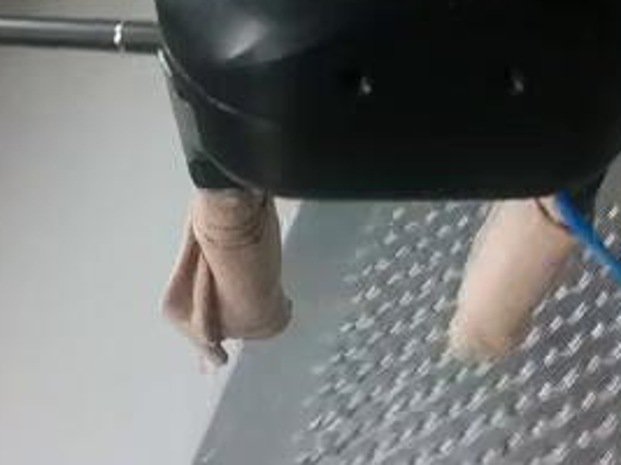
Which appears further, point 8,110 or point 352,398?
point 8,110

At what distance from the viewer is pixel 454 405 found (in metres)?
0.344

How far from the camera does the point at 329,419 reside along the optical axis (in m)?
0.355

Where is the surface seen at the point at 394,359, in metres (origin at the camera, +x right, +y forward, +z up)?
(0.044, 0.368, -0.067)

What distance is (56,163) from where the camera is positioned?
1.599 m

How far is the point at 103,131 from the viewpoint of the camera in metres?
1.632

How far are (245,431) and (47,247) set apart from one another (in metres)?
1.195

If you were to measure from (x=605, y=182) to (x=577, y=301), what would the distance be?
0.083 m

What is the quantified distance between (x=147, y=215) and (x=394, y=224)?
1.085 m

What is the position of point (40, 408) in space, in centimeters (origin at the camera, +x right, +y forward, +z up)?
(-46.0, 121.6, -30.0)

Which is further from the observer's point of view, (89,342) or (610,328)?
(89,342)

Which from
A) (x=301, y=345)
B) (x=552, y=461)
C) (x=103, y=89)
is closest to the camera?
(x=552, y=461)

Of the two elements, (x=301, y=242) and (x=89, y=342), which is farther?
(x=89, y=342)

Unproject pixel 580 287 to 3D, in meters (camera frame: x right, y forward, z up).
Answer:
(0.143, 0.369, -0.029)

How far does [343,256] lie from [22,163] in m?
1.391

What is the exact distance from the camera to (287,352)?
38.6cm

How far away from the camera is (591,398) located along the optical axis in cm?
33.1

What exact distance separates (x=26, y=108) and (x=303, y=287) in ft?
5.045

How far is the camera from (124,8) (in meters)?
1.891

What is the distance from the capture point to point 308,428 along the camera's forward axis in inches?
13.98

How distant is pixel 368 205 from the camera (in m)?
0.436

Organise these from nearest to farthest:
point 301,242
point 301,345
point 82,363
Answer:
point 301,345 → point 301,242 → point 82,363

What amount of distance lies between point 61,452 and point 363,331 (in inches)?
36.93
